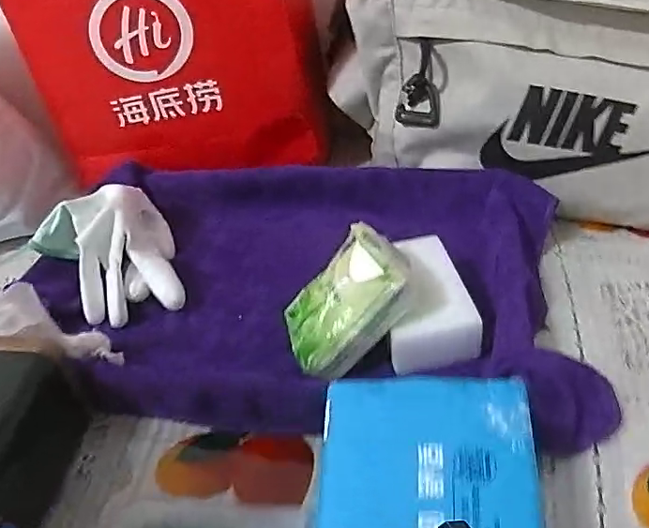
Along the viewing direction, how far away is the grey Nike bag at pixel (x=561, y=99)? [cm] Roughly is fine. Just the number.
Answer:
37
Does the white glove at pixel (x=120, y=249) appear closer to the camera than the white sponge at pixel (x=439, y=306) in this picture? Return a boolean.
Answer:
False
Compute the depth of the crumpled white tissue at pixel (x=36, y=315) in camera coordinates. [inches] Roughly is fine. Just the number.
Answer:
12
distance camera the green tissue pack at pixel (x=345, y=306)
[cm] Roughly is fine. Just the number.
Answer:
29
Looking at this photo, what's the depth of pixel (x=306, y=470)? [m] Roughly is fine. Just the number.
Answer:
0.27
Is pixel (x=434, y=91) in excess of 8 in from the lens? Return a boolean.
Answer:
True
